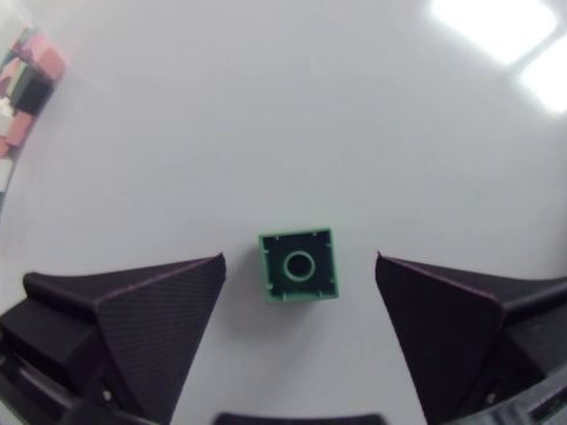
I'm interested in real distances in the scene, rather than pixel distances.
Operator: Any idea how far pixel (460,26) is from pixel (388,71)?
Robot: 3.6 inches
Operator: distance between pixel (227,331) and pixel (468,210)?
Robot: 6.0 inches
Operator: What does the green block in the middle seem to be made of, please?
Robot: Plastic
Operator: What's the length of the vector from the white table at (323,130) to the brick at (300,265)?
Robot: 2.8 inches
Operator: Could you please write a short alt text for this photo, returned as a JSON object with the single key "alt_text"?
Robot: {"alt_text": "View from above of a pale surface, with an object between two dark gripper fingers and a colourful pile at the upper left."}
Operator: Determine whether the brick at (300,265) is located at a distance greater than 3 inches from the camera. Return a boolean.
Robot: true
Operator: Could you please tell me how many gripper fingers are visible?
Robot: Two fingers
